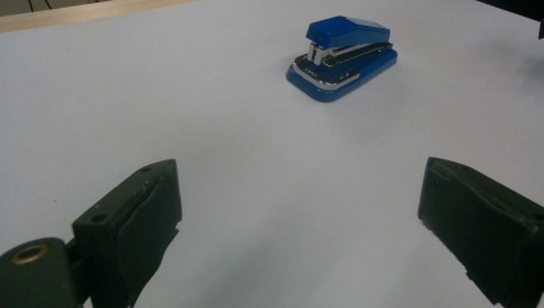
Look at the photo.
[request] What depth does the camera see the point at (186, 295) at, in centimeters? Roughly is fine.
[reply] 14 centimeters.
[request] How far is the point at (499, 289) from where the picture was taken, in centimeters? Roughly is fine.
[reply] 6 centimeters.
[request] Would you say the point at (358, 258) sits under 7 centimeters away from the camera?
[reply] No.
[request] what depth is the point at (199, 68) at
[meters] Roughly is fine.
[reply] 0.27 meters.
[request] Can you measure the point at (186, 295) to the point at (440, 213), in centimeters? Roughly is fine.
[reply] 12 centimeters.
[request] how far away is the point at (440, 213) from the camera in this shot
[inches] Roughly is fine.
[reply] 3 inches.
